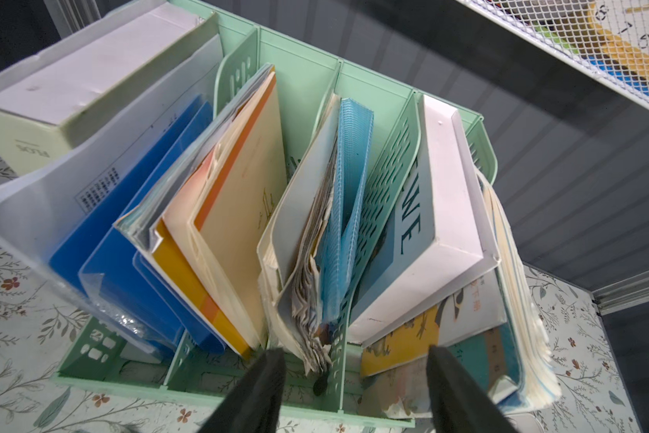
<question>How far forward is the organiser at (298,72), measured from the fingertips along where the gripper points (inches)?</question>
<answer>9in</answer>
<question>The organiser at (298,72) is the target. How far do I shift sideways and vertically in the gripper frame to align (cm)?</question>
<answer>5cm left and 9cm up</answer>
